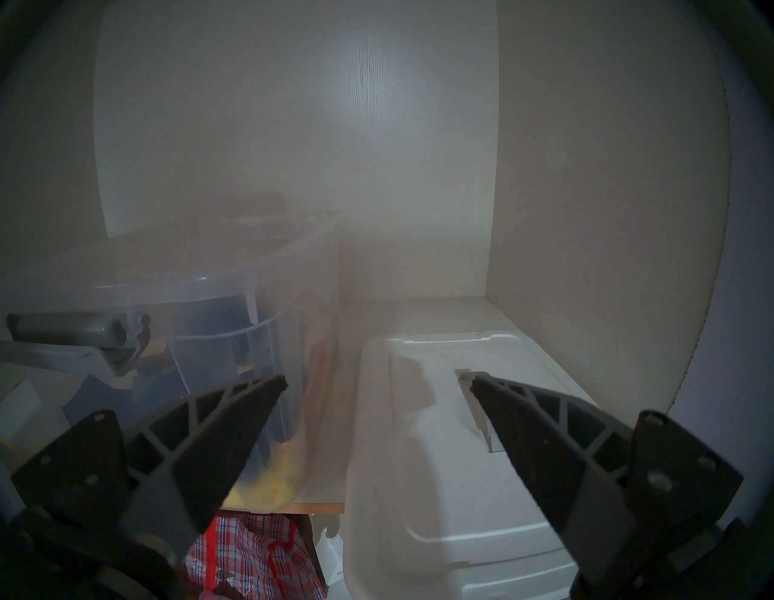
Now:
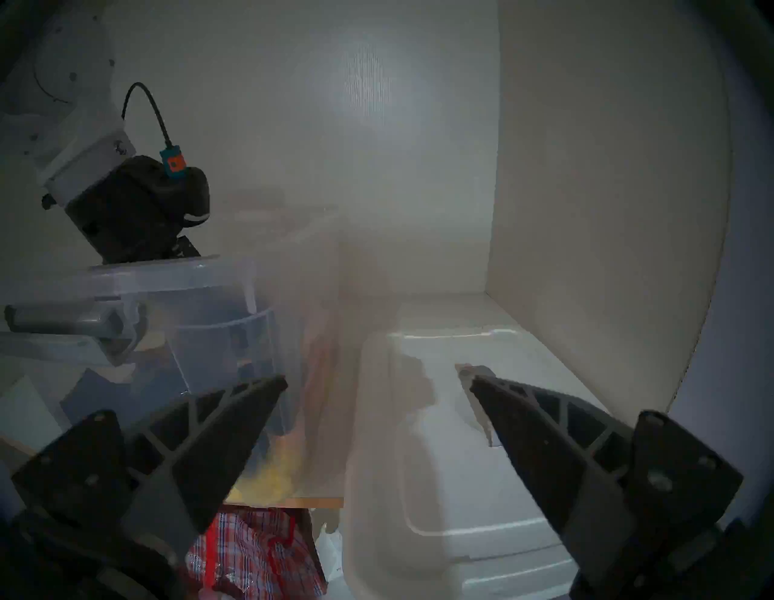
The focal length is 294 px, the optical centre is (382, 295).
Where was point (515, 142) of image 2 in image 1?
[514, 146]
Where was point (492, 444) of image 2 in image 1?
[492, 450]
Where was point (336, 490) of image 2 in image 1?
[336, 495]
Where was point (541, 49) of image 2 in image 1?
[540, 53]
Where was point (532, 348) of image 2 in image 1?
[532, 352]
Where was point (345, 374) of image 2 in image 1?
[345, 378]
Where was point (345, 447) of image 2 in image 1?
[345, 452]
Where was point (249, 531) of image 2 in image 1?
[250, 535]
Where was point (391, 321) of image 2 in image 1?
[390, 324]
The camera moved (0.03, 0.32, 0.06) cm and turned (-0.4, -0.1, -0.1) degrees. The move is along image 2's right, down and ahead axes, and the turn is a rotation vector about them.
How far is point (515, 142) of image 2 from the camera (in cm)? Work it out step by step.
In image 1: (514, 146)
Lens distortion: too large to triangulate
Depth by eye ≈ 53.9 cm
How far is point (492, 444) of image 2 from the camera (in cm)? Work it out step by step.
In image 1: (492, 450)
Lens distortion: too large to triangulate
Depth by eye ≈ 27.8 cm
